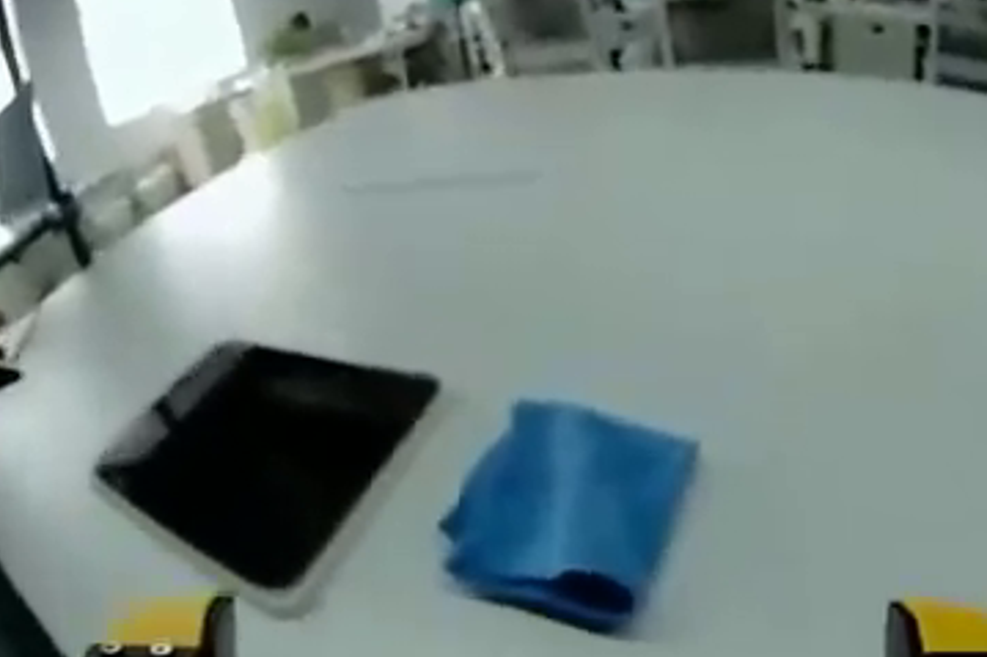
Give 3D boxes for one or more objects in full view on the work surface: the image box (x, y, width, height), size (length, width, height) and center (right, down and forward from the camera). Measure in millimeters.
- blue cloth: [440, 401, 258, 231], [98, 91, 28], [31, 74, 236] mm

